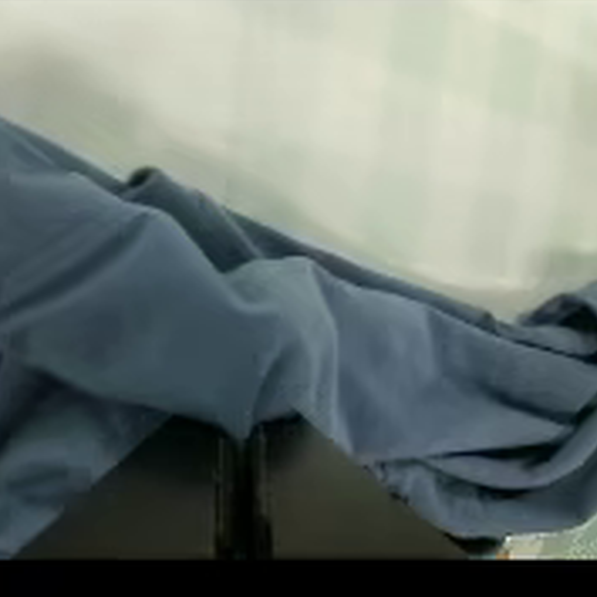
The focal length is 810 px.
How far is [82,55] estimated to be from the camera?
24.3cm

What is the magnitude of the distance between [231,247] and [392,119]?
11.1 cm

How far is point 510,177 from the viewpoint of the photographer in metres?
0.414

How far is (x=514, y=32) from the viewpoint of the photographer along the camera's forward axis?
0.399 m

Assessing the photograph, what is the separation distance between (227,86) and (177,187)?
4.7 cm

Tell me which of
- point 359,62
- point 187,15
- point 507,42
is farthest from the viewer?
point 507,42

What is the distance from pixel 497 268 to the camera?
0.418 m

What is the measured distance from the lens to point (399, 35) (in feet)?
1.123

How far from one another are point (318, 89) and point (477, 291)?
147 millimetres

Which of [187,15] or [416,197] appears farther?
[416,197]

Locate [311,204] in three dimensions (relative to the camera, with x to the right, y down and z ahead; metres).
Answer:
(0.005, -0.037, 0.319)

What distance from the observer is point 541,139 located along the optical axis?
43.0 cm

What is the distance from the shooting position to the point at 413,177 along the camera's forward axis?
360mm

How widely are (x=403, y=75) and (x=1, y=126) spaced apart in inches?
7.35

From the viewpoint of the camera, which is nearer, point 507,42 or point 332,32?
point 332,32

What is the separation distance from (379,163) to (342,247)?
41mm

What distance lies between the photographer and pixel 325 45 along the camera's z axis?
1.027 ft

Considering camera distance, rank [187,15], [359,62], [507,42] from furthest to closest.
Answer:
[507,42], [359,62], [187,15]

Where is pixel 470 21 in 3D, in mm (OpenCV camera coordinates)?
(79, -127, 374)

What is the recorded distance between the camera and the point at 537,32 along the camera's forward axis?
413 mm

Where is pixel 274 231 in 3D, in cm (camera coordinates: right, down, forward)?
(-0.9, -2.5, 30.0)

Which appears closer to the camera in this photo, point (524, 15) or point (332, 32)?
point (332, 32)

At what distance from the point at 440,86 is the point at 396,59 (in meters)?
0.032
